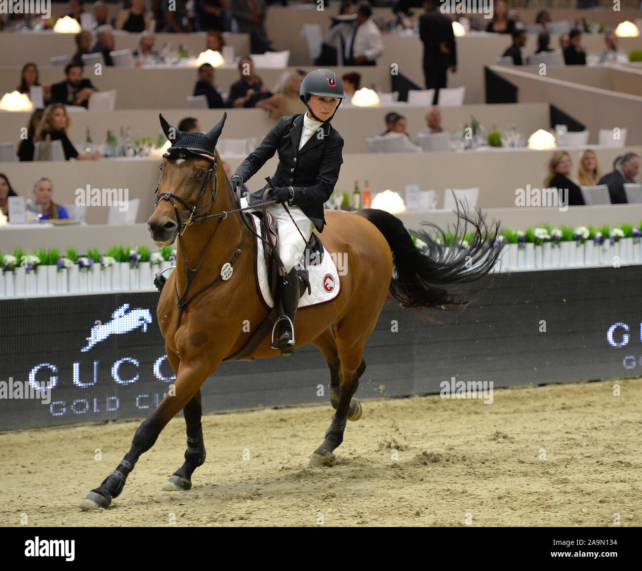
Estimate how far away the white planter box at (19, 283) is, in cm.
714.8
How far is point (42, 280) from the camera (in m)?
7.23
